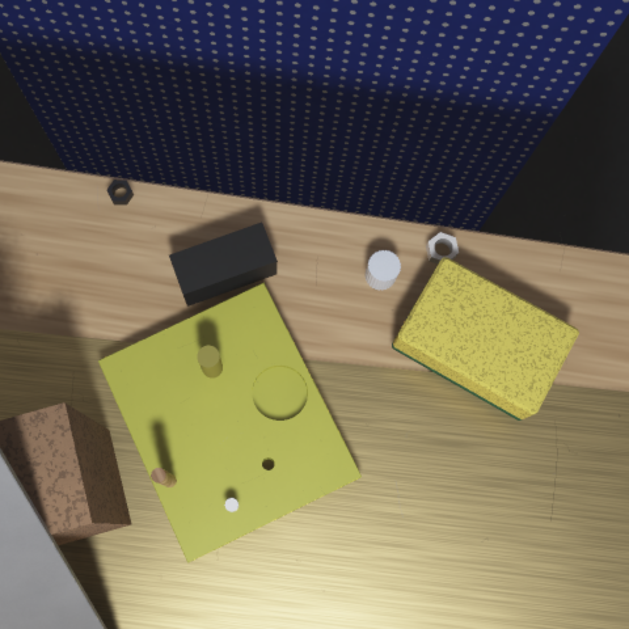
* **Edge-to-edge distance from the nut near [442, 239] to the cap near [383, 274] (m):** 0.024 metres
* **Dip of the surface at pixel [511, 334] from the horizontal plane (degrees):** 0 deg
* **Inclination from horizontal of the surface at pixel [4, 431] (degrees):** 0 deg
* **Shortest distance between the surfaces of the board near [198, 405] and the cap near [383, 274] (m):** 0.066 metres
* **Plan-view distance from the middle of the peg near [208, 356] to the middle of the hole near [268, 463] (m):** 0.073 metres
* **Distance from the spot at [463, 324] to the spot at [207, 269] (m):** 0.170 metres
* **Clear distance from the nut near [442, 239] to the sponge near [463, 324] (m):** 0.005 metres
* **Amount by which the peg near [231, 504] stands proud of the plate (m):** 0.013 metres
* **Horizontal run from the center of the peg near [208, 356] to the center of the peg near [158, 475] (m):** 0.078 metres
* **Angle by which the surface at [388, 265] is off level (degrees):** 0 deg
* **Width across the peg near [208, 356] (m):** 0.014 metres
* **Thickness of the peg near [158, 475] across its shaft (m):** 0.009 metres
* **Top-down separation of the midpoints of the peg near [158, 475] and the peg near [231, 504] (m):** 0.043 metres
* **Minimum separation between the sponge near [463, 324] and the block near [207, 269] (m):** 0.092 metres
